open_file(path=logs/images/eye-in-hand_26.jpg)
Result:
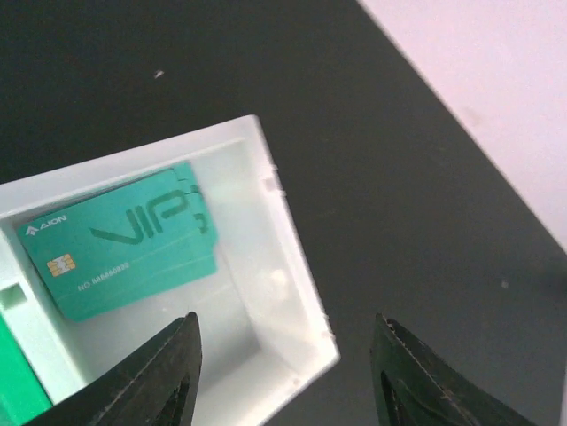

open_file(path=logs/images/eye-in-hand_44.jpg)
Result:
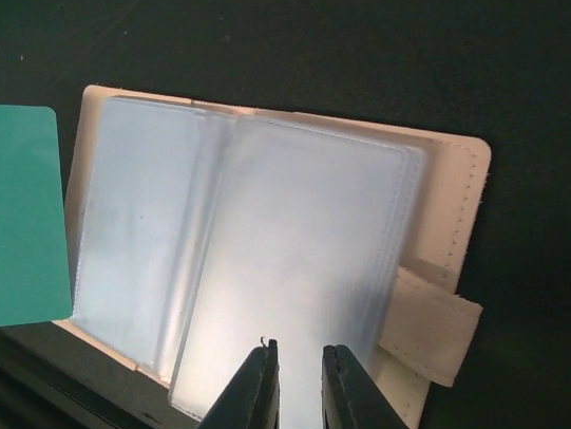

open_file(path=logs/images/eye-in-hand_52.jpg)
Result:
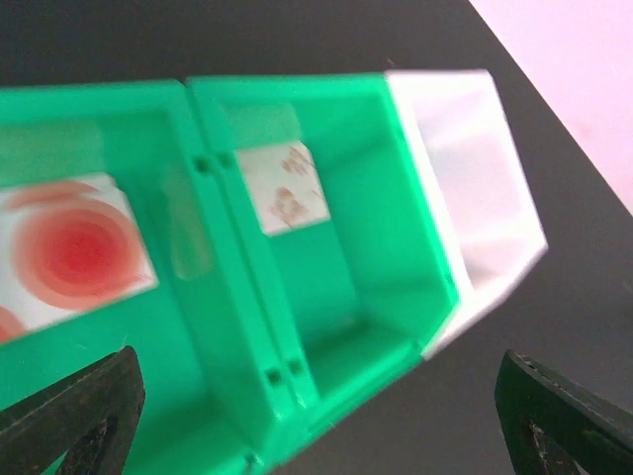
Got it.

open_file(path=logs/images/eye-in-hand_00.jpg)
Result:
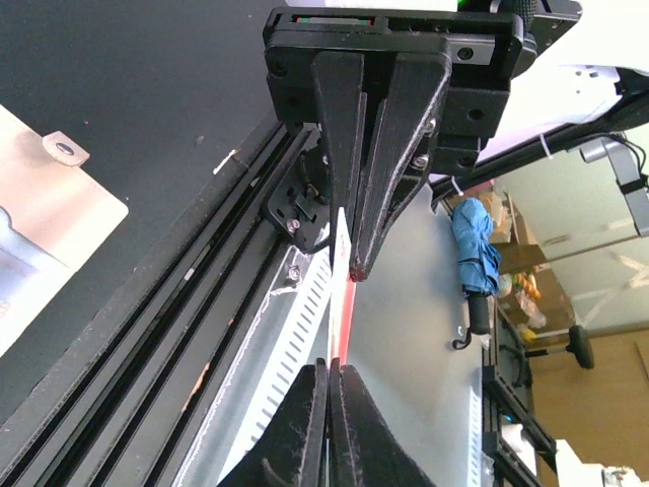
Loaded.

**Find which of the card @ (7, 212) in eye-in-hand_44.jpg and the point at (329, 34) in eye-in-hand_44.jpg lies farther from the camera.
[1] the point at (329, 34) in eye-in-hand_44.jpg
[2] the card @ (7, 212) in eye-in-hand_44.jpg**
2

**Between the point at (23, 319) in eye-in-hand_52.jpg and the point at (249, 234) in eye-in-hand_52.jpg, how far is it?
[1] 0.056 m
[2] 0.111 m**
2

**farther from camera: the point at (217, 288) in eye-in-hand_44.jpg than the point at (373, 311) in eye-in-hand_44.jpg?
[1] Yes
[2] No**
1

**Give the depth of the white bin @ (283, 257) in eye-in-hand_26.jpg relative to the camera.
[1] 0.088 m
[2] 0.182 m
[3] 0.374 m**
2

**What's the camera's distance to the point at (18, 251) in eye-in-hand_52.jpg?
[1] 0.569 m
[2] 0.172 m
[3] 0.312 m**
2

